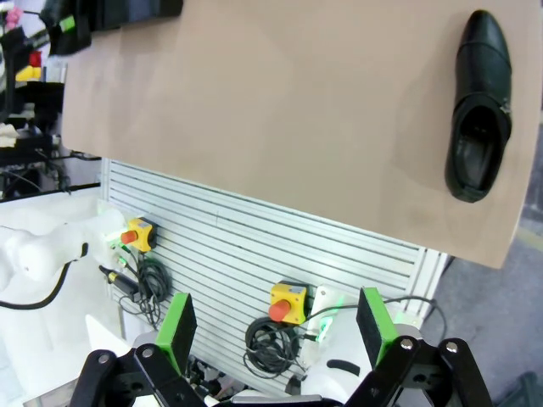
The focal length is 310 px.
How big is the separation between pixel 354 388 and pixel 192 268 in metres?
0.571

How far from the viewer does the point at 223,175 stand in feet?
1.857

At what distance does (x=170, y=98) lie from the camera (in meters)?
0.594

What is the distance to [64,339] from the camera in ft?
3.640

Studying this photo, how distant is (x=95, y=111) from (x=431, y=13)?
81.6 cm

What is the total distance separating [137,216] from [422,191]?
32.19 inches

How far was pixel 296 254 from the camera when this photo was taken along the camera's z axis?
2.231 feet

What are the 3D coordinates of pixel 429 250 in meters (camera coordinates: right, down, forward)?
(0.309, 0.080, 0.544)

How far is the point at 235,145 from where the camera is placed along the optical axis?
542mm

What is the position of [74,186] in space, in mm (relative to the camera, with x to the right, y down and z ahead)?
(-816, -93, 1099)

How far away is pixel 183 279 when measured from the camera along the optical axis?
869 millimetres

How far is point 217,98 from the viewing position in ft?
1.774

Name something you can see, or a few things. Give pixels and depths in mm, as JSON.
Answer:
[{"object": "grey ribbed panel", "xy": [255, 247], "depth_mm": 727}]

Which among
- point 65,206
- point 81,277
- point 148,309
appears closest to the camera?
point 148,309

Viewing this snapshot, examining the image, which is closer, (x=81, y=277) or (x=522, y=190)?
(x=522, y=190)

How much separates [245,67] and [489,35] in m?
0.400

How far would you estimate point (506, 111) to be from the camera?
0.273 meters

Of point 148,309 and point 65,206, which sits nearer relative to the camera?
point 148,309
